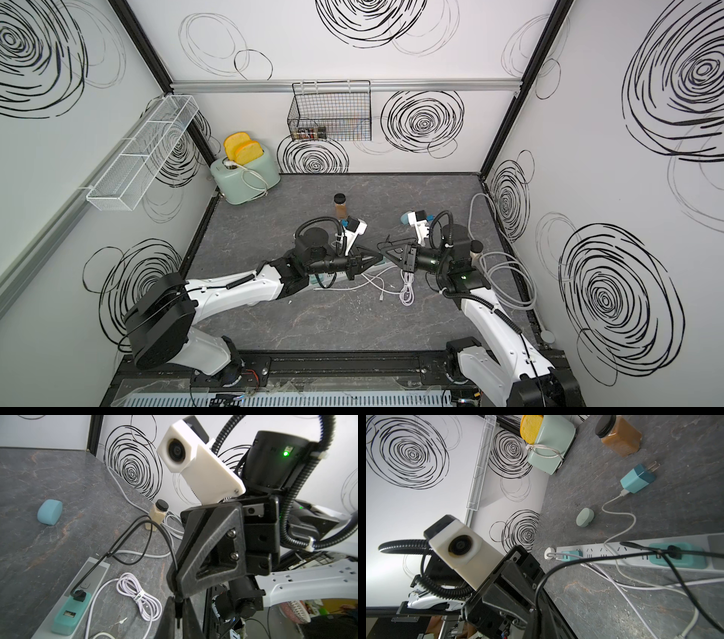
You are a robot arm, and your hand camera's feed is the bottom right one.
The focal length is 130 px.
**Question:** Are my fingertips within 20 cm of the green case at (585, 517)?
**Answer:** no

